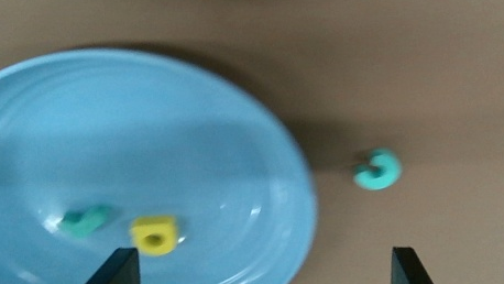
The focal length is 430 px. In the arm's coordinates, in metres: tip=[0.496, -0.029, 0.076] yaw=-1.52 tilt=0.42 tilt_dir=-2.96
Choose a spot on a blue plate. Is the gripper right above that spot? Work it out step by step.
Blue plate: pixel (140, 133)
Spot straight below the gripper: (265, 148)
Error right in the picture ≈ -0.067 m
Error up in the picture ≈ 0.008 m
Picture right, in the arm's axes = (cos(yaw), sin(yaw)) = (cos(-1.52), sin(-1.52)) = (0.051, -0.999)
Picture up, in the arm's axes = (-sin(yaw), cos(yaw)) = (0.999, 0.051)
Move = error right · picture right + error up · picture up = -0.067 · (0.051, -0.999) + 0.008 · (0.999, 0.051) = (0.005, 0.067) m
Goal = tip + move = (0.496, -0.029) + (0.005, 0.067) = (0.501, 0.038) m
Distance to move = √(0.005² + 0.067²) = 0.067 m
Lined up (within 0.02 m)? 0.067 ≥ 0.02, so no
